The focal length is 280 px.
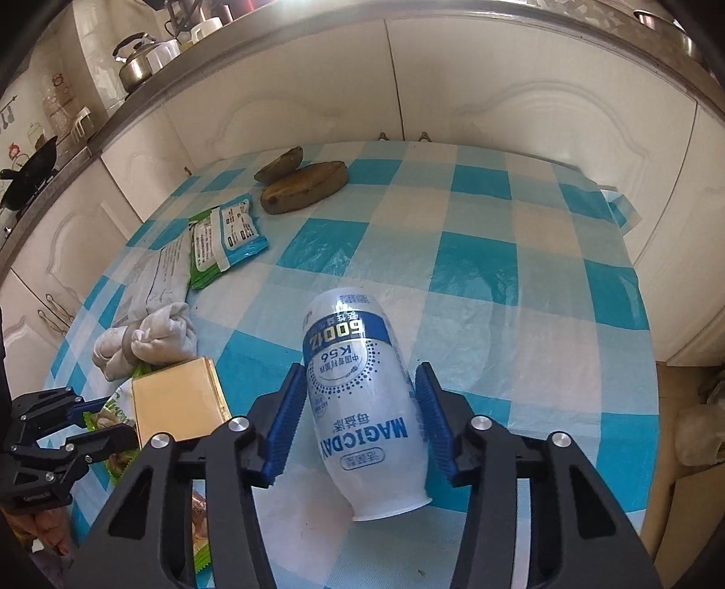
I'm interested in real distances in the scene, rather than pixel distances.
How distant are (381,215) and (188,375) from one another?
0.179 metres

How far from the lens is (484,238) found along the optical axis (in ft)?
0.600

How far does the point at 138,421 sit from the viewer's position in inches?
4.24

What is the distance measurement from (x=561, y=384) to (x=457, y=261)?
0.330ft

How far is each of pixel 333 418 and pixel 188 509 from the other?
5.8 cm

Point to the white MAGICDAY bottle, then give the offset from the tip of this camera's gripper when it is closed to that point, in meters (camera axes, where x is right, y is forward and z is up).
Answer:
(362, 407), offset (-0.001, -0.041, 0.001)

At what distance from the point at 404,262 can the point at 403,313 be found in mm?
40

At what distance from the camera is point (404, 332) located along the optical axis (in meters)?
0.150

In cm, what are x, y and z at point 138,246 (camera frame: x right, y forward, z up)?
(-30.8, 28.5, 7.4)

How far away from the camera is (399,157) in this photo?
0.892ft

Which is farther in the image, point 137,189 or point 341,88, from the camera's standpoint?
point 137,189

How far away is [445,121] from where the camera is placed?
0.879 ft

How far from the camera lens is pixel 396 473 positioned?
78mm

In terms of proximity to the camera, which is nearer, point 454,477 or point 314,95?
point 454,477

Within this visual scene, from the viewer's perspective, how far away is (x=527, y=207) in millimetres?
197

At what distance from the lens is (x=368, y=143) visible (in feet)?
1.009

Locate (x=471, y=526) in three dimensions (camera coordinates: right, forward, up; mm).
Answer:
(23, 42, -48)

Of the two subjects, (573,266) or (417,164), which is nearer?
(573,266)

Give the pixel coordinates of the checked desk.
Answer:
[498, 281]
